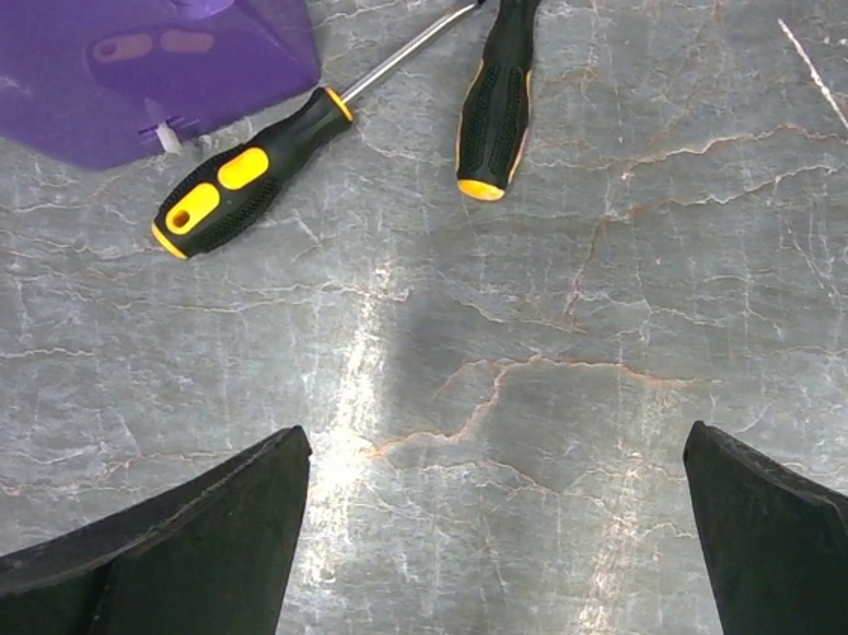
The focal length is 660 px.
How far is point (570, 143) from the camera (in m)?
0.260
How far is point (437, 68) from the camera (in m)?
0.254
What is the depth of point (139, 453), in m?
0.266
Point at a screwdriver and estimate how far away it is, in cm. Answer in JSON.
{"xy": [499, 97], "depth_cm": 23.5}
